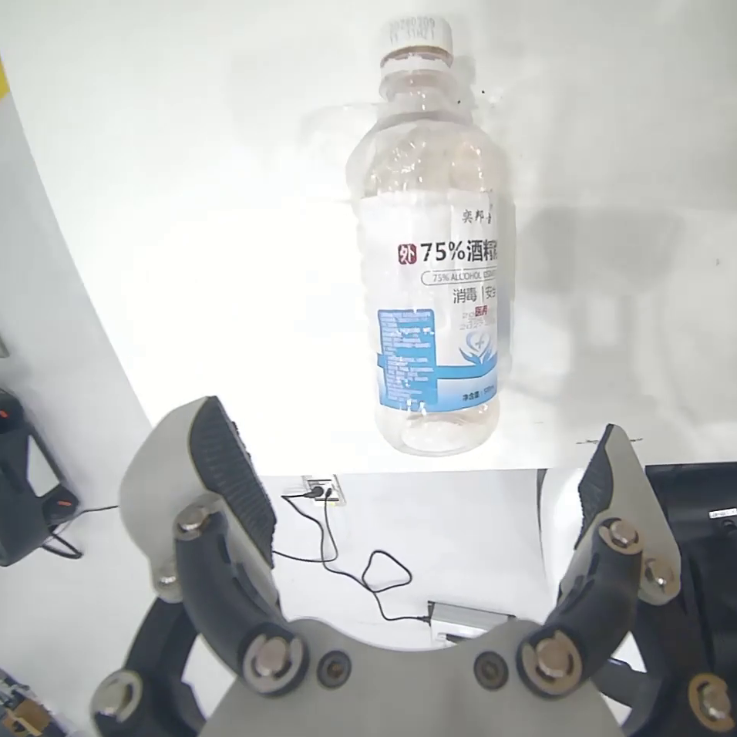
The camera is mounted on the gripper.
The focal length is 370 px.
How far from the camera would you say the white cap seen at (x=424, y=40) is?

12.9 cm

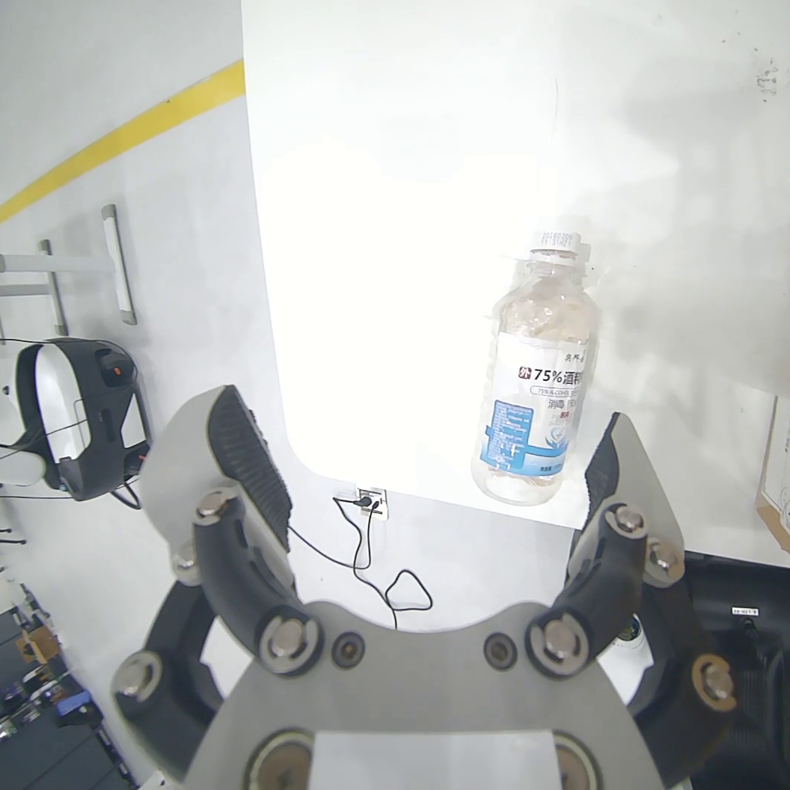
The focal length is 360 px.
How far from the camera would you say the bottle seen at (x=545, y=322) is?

21.2 cm

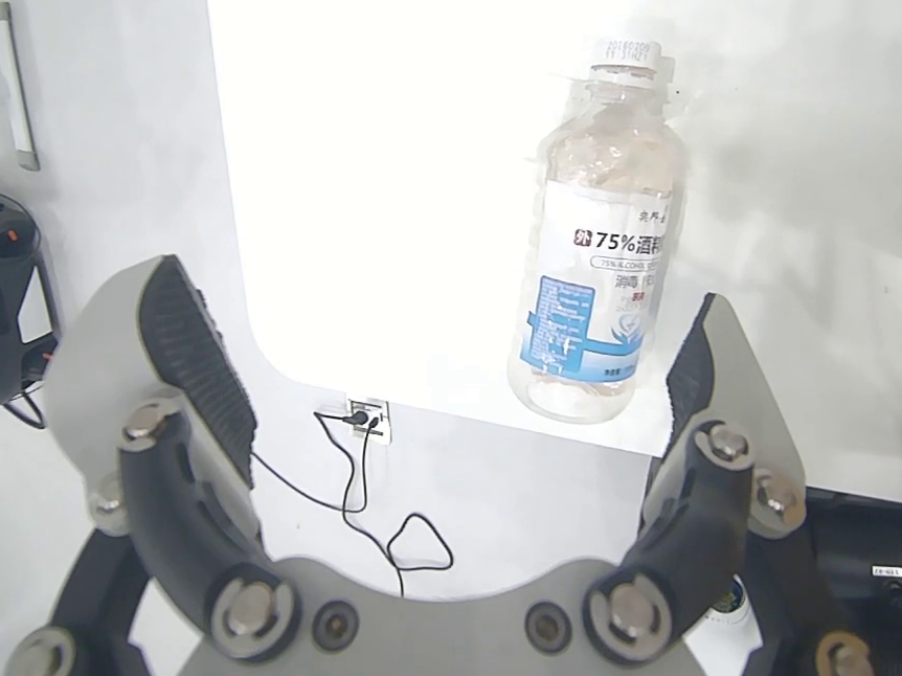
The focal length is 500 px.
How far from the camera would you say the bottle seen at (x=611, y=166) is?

21.2 cm

